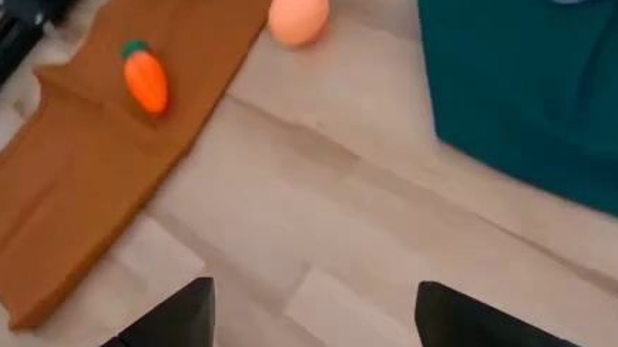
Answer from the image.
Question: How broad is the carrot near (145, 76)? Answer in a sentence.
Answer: Edge to edge, the carrot near (145, 76) spans 3.9 cm.

